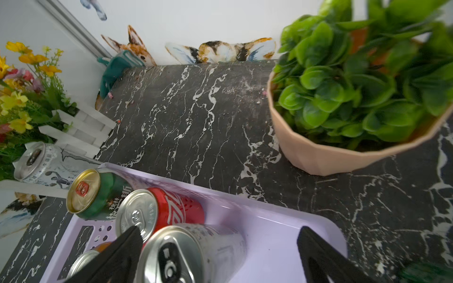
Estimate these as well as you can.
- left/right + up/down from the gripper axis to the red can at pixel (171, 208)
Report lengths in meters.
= 0.057 left / 0.056 down
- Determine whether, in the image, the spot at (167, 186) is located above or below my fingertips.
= above
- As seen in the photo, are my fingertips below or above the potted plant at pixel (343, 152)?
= below
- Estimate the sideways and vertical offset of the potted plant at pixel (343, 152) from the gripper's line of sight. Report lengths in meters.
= 0.097 right / 0.026 up
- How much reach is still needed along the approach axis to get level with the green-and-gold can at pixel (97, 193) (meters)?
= 0.094
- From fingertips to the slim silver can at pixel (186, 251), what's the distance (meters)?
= 0.035
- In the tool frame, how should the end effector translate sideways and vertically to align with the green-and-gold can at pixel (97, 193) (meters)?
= 0.160 left / 0.059 down
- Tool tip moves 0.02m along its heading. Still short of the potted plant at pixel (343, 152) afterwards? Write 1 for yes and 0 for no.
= 1
